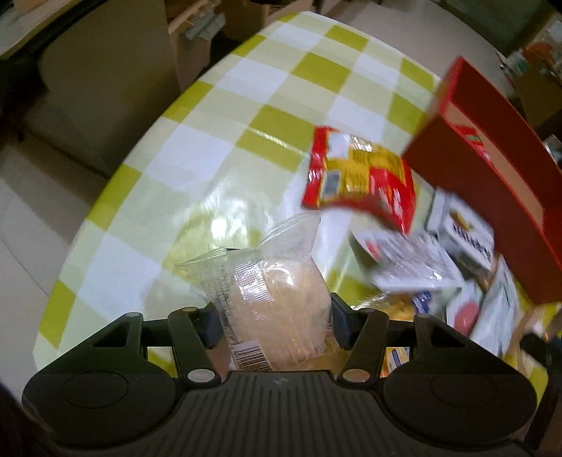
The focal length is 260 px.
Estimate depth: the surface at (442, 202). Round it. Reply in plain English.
The surface at (442, 202) sits about 20 cm away.

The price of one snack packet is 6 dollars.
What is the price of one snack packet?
The price of one snack packet is 6 dollars.

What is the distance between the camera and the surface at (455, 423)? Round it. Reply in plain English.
The depth is 4 cm.

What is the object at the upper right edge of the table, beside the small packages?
A red box

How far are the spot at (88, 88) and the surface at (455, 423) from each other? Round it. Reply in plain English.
My estimate is 24 cm.

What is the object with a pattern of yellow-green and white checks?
It is a tablecloth covering the table.

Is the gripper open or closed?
The gripper is closed around a crinkly clear package.

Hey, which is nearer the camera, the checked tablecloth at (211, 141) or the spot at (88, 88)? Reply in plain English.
Closer: the spot at (88, 88)

